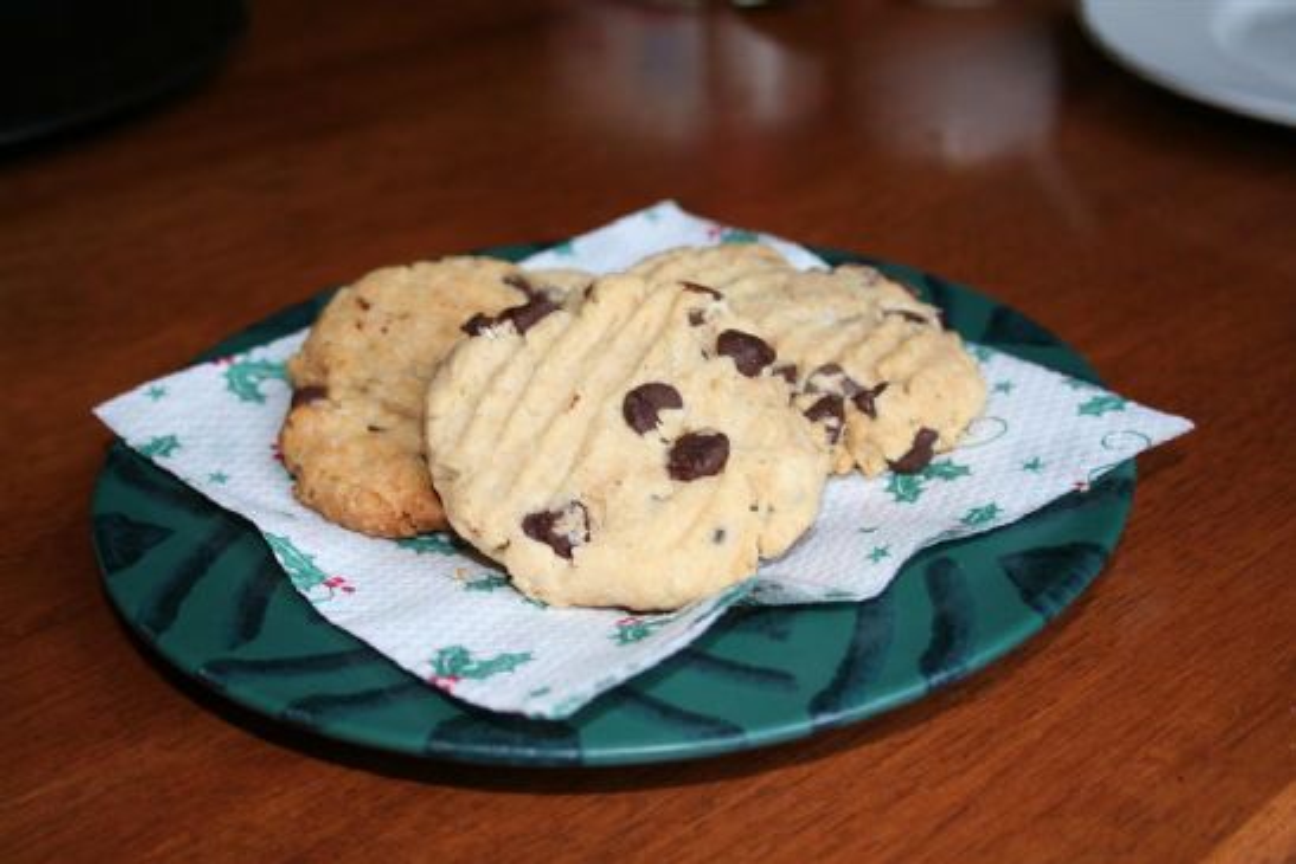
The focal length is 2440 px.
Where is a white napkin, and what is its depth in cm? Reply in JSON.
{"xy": [617, 647], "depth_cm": 38.0}
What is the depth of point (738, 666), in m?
0.376
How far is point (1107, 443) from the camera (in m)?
0.422
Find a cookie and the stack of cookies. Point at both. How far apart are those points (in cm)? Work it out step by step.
Cookie: at (621, 453), depth ≈ 39.5 cm
Stack of cookies: at (617, 410), depth ≈ 39.9 cm
Gap across the image ≈ 0.7 cm
Depth gap = 39.9 − 39.5 = 0.4 cm
Straight-line distance = √(gap across the image² + depth gap²) = √(0.7² + 0.4²) = 0.8 cm
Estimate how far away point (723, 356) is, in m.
0.404
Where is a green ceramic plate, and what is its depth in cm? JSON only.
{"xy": [662, 706], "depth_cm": 36.7}
